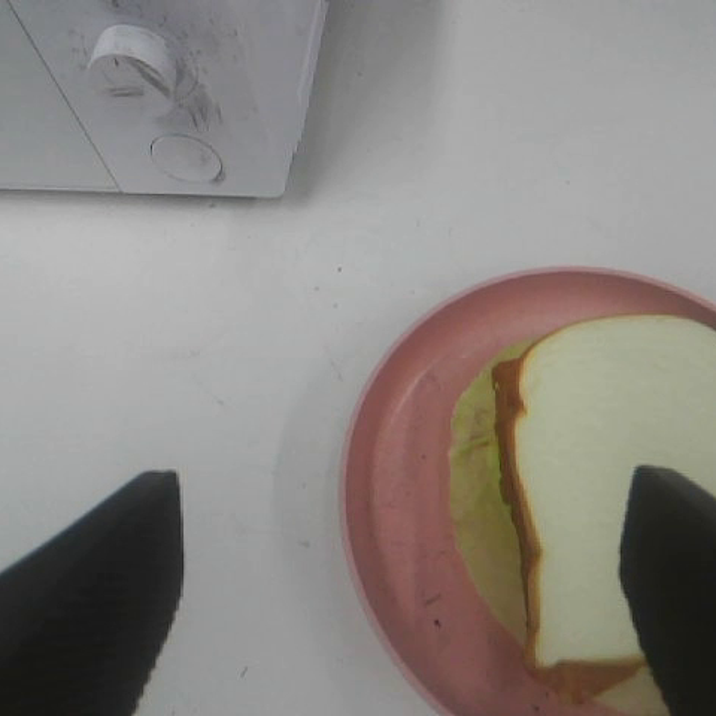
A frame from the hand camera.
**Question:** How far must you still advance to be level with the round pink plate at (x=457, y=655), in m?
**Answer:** Approximately 0.133 meters

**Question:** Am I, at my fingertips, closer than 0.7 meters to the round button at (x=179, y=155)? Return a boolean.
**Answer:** True

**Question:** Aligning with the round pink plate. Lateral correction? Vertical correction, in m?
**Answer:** 0.025 meters right, 0.158 meters down

